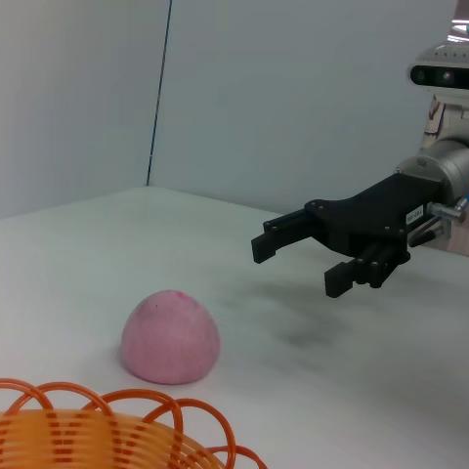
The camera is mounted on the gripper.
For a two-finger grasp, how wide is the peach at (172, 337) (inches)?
about 2.4 in
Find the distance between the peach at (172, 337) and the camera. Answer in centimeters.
about 34.6 cm
